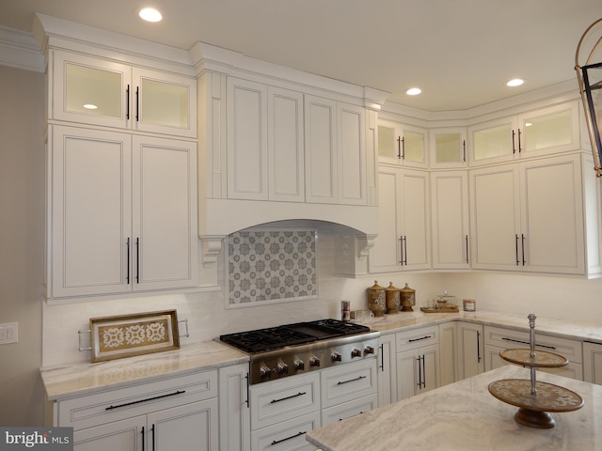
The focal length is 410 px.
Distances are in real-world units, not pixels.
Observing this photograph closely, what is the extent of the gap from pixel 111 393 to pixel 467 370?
9.83 ft

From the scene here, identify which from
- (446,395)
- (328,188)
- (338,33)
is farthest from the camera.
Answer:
(328,188)

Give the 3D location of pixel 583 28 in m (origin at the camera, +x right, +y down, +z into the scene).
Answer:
(1.69, -1.18, 2.47)

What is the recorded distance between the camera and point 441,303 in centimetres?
416

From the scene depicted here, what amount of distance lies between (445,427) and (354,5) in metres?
2.08

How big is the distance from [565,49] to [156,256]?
118 inches

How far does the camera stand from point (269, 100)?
294 cm

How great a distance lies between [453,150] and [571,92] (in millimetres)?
1100

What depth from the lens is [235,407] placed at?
2.49 meters

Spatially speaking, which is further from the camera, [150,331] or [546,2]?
[150,331]

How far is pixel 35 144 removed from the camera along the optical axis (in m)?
2.50

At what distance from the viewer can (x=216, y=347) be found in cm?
279

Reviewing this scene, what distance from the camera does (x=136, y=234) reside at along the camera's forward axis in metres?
2.47

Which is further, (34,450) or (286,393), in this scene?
(286,393)

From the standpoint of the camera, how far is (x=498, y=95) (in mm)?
3678

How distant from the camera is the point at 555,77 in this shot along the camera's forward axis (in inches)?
128

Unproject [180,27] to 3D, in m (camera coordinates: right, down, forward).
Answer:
(-0.70, -1.15, 2.40)

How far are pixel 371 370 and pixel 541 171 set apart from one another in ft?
7.23

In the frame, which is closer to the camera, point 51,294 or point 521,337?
point 51,294

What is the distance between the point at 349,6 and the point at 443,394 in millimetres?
2040

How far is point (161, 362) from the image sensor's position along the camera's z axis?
8.09ft

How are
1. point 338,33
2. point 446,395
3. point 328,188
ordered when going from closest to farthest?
point 446,395 → point 338,33 → point 328,188

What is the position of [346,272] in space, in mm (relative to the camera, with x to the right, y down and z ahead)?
(400, 417, 3629)
